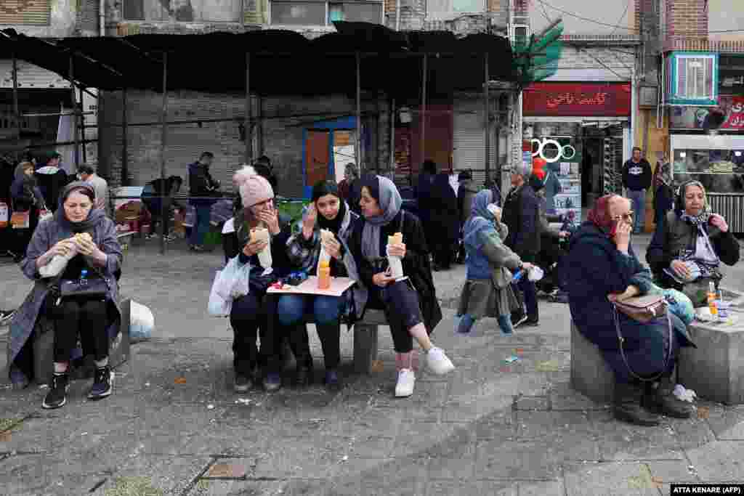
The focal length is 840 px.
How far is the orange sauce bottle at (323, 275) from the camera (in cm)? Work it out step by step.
Edges: (324, 262), (323, 289)
Physical size ≈ 18.8 cm
Size in pixels = √((324 - 323)² + (289 - 262)²) = 27 px
Depth = focal length · physical size / size in pixels = 840 · 18.8 / 27 = 584.9 cm
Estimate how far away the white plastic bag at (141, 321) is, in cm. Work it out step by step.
Edges: (136, 301), (135, 342)
Physical size ≈ 37.3 cm
Size in pixels = √((136 - 135)² + (342 - 301)²) = 41 px
Depth = focal length · physical size / size in pixels = 840 · 37.3 / 41 = 764.2 cm
